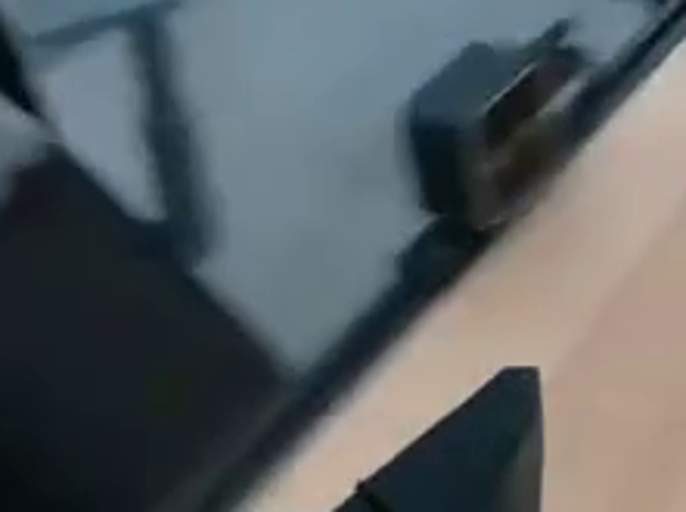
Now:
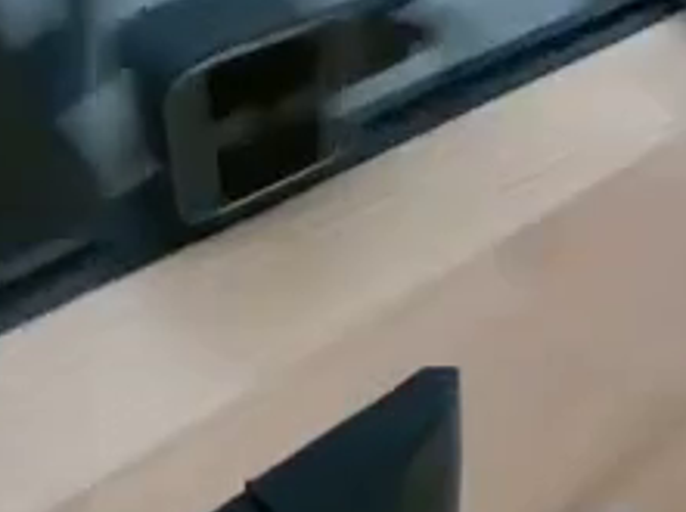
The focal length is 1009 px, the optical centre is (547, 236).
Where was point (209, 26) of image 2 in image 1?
[465, 89]
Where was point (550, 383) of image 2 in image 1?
out of view
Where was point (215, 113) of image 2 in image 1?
[490, 147]
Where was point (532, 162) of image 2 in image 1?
[685, 124]
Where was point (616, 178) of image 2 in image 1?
out of view
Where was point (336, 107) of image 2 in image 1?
[550, 123]
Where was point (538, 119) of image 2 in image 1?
[672, 94]
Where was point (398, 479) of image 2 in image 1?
on the gripper
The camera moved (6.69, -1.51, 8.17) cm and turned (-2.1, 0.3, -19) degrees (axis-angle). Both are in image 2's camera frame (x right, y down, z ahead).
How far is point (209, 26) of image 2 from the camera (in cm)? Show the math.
In image 1: (465, 89)
Lens distortion: small
Without the rotation = (465, 89) rotated by (2.1, -0.3, 19) degrees = (518, 32)
Parallax in x = 518 − 209 = 309 px
Pixels from centre = 518 − 547 = -29 px
Depth = (focal length × move right − pixels from centre × move ahead) / parallax = (1009 × 6.69 − (-29) × 8.17) / 309 = (6750.21 − (-236.93)) / 309 = 6987.14 / 309 = 22.6 cm
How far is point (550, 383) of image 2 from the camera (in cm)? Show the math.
In image 1: out of view, so can't triangulate
Depth ≈ 23.6 cm
